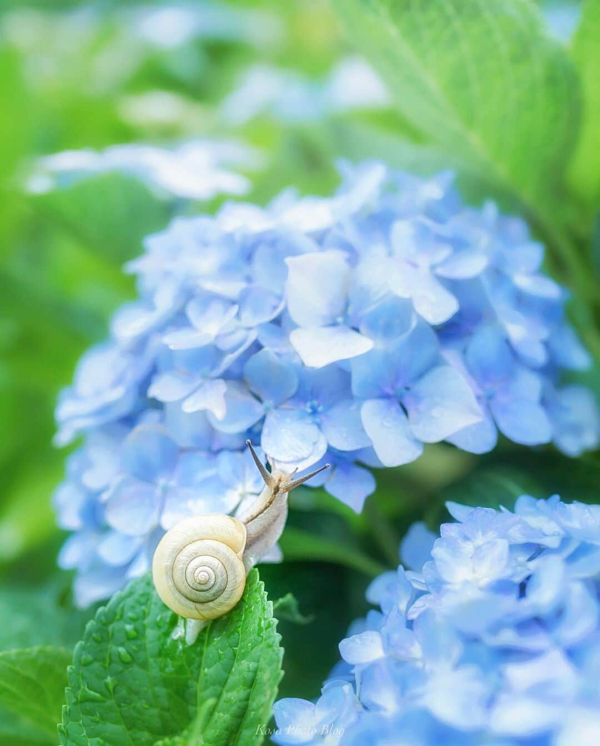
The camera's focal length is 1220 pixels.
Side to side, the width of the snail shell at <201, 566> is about 1.8 centimetres.
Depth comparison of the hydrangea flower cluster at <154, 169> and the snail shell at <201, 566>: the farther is the hydrangea flower cluster.
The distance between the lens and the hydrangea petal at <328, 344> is 25.0 centimetres.
